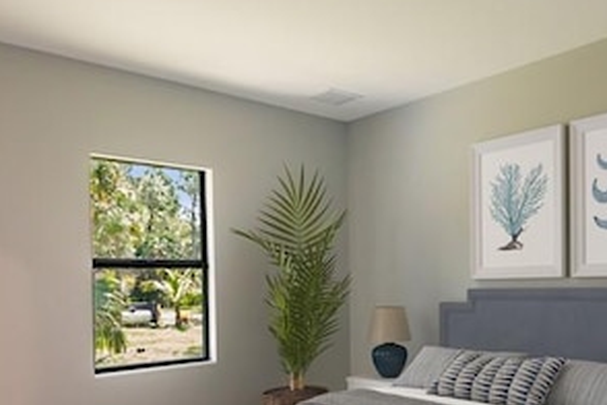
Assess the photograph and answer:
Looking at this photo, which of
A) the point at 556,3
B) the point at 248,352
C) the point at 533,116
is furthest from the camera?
the point at 248,352

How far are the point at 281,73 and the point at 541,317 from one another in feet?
7.39

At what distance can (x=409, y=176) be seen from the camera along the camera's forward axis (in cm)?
462

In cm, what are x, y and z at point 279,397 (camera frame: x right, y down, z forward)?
(-15, 135, 423)

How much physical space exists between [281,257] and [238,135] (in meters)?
0.94

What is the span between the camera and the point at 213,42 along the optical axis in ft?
12.4

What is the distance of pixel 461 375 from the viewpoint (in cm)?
309

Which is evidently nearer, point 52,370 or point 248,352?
point 52,370

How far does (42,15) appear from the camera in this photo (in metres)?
3.55

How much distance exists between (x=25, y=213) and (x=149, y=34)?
1.25 metres

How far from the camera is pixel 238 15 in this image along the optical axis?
340cm

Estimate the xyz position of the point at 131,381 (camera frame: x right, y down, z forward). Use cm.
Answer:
(-108, 117, 416)

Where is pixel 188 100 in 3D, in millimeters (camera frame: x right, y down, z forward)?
(-728, -663, 4585)

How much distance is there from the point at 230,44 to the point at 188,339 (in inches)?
79.4

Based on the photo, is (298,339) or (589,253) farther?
(298,339)

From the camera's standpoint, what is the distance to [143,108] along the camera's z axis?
440cm

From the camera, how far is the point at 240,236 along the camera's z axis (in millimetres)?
4667

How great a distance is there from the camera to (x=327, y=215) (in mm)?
5068

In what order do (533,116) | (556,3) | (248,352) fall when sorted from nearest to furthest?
1. (556,3)
2. (533,116)
3. (248,352)

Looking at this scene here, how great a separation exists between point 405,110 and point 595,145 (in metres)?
1.68

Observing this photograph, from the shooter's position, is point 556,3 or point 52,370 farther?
point 52,370

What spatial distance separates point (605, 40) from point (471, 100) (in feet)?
3.30

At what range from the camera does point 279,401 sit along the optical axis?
166 inches
